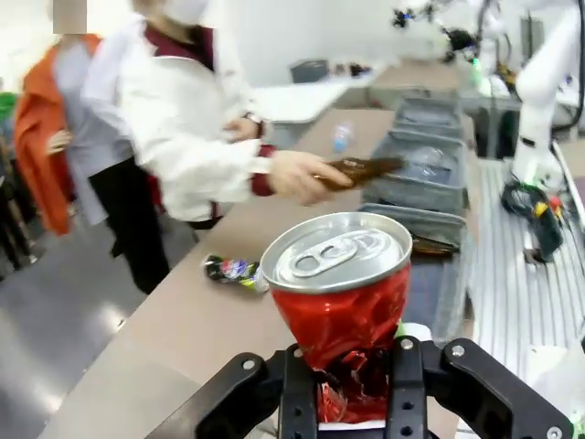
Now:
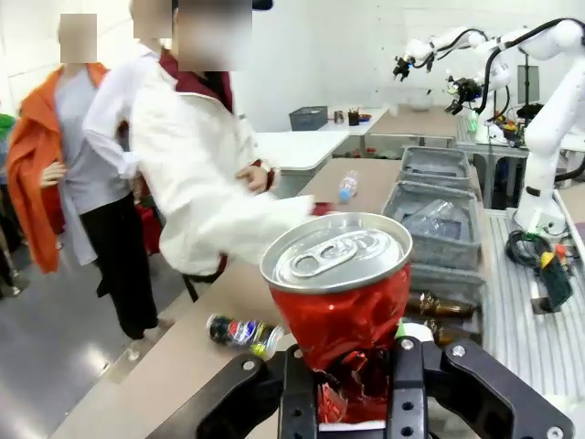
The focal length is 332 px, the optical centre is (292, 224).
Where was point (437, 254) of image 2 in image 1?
[420, 197]
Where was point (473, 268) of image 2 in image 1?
[457, 211]
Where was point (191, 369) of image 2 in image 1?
[188, 309]
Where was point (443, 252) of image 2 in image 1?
[427, 195]
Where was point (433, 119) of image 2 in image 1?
[434, 71]
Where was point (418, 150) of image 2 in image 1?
[413, 100]
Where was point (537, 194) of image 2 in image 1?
[533, 145]
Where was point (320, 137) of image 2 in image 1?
[319, 90]
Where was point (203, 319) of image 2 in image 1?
[200, 259]
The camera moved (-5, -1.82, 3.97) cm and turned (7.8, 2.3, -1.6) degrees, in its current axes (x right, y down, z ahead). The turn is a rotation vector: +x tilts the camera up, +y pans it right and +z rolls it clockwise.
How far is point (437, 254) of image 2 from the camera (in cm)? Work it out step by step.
Same point in image 1: (420, 197)
Lens distortion: too large to triangulate
Depth by eye ≈ 59.9 cm
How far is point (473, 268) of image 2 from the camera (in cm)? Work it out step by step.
Same point in image 1: (457, 211)
Lens distortion: too large to triangulate
Depth by eye ≈ 58.9 cm
